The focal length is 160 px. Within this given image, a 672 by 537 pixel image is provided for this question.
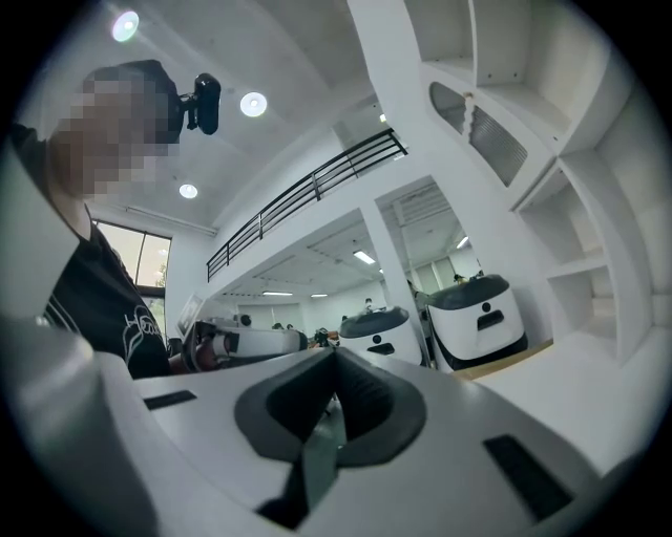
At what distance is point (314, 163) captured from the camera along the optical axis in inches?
114.22

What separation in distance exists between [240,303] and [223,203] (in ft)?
11.098

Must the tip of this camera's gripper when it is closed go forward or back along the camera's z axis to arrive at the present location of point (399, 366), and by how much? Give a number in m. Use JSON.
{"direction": "back", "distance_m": 0.032}

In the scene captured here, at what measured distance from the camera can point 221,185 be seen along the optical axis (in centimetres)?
338.8

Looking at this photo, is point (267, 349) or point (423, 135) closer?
point (267, 349)

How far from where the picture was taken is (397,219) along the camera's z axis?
2802 millimetres

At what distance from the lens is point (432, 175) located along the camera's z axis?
1.568 metres

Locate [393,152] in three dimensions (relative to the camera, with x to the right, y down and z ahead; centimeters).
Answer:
(85.6, -179.5, 202.1)

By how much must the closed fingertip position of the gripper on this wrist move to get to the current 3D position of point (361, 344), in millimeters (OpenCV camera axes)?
(155, 404, 792)

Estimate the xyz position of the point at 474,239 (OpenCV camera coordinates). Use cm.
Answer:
(129.8, -28.3, 121.0)

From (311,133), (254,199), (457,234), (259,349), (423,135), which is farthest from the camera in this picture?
(457,234)

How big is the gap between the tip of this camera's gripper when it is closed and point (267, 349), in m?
0.078

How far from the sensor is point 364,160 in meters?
2.265

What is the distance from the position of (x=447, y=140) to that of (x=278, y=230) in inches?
100.94

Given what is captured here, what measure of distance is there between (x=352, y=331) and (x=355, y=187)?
1.872m

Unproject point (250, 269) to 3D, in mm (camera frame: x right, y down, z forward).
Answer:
(-1697, -7, 2853)

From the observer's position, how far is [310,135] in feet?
9.613

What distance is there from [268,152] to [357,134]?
7.028ft

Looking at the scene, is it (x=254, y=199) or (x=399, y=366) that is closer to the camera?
(x=399, y=366)

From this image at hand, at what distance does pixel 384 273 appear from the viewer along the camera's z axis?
1.688 m

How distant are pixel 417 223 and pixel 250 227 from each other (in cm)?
375.4

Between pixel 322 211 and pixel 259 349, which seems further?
pixel 322 211

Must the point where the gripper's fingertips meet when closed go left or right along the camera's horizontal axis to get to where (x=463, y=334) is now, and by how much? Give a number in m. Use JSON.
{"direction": "right", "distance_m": 0.680}

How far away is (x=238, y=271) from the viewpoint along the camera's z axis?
3.058 m

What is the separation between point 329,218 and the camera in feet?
7.027

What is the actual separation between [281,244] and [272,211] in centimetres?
108.7

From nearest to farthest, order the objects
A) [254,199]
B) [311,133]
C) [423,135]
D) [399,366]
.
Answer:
[399,366]
[423,135]
[311,133]
[254,199]
